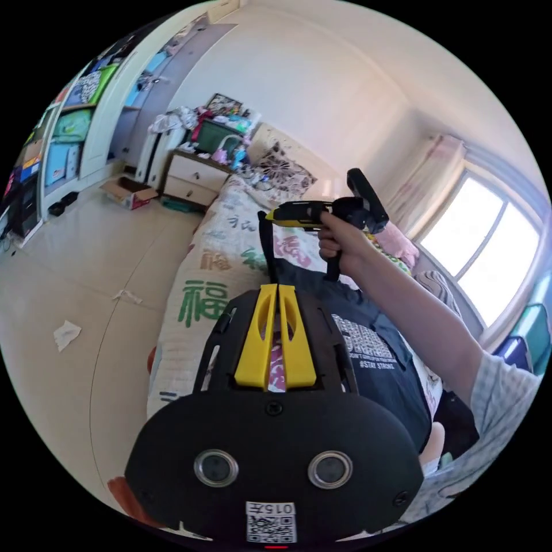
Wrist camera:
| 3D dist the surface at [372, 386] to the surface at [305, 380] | 0.413 m |
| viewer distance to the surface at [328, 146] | 1.609 m |
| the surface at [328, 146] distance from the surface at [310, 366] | 2.451 m |
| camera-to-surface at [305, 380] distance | 0.059 m |
